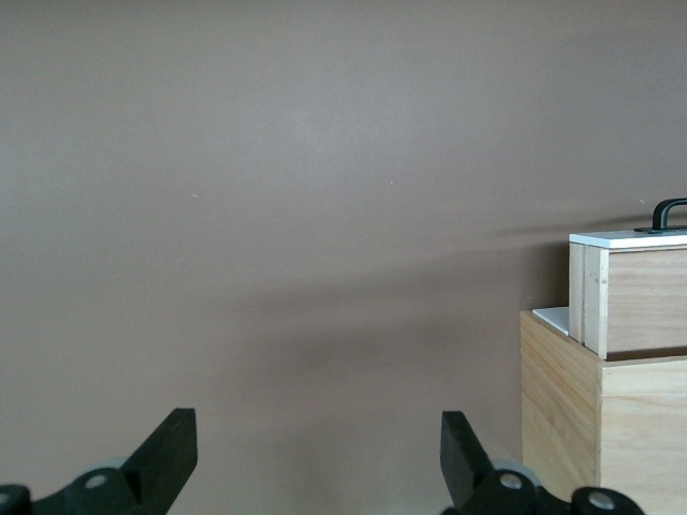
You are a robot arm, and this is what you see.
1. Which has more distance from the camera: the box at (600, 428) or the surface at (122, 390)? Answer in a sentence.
When the surface at (122, 390) and the box at (600, 428) are compared by camera distance, the farther is the surface at (122, 390).
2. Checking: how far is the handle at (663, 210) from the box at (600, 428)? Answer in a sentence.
A string stretched from the handle at (663, 210) to the box at (600, 428) would measure 0.247 m.
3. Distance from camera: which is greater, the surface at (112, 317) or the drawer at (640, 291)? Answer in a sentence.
Between the surface at (112, 317) and the drawer at (640, 291), the greater distance from the camera belongs to the surface at (112, 317).
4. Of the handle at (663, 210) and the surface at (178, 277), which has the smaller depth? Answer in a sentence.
Weighing the handle at (663, 210) against the surface at (178, 277) for camera distance, the nearer is the handle at (663, 210).
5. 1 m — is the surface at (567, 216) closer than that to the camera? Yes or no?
yes
